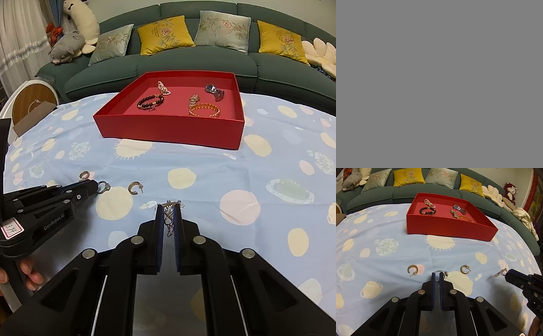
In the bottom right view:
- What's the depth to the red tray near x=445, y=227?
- 18.3 centimetres.
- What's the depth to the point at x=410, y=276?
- 12.6 centimetres.
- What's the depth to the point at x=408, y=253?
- 15.4 centimetres.
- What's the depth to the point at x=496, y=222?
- 38.2 centimetres.
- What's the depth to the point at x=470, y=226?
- 18.6 centimetres.
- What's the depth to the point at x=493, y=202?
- 99.8 centimetres.
